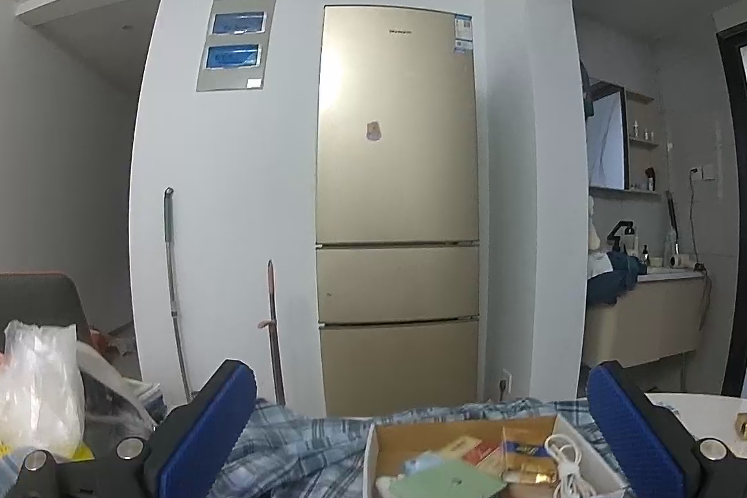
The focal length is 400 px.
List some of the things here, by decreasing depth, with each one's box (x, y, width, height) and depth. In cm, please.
1. gold refrigerator: [316, 6, 163, 410]; 124.5 cm
2. yellow plastic package: [502, 427, 56, 58]; 36.2 cm

